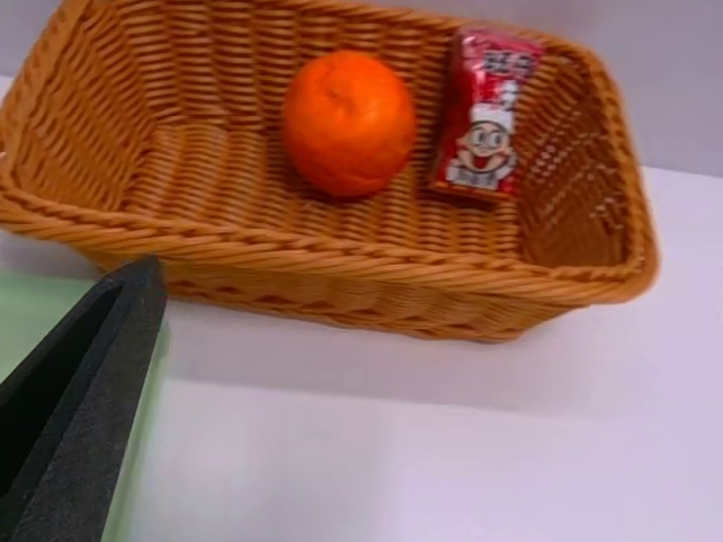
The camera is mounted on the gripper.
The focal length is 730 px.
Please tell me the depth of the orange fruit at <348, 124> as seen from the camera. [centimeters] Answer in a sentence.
Its depth is about 36.3cm.
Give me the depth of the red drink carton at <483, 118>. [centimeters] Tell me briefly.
Maybe 38.2cm.
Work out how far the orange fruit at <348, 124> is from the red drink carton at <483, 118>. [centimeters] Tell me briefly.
Around 7.2cm, point to point.
